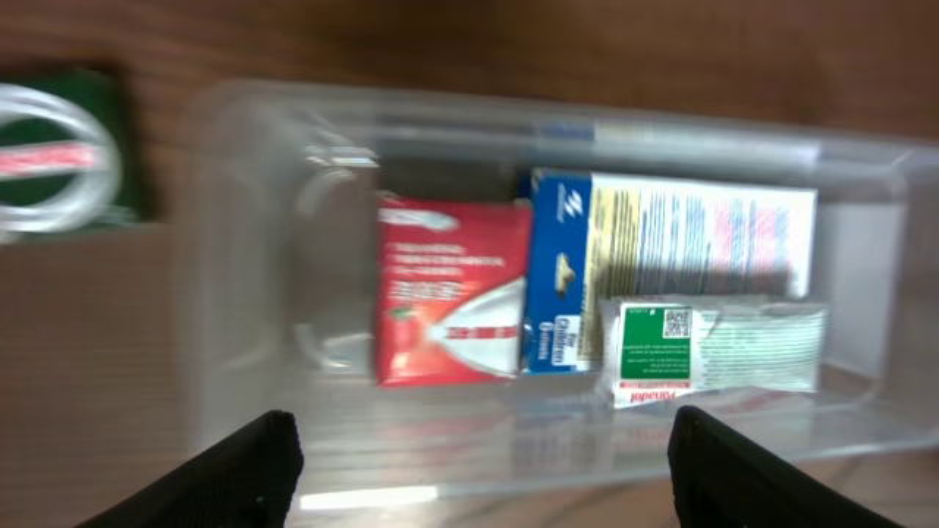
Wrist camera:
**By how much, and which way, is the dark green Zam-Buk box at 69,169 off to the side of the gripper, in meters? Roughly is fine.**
left: 0.16 m

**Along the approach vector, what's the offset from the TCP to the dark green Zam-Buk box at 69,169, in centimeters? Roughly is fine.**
approximately 11 cm

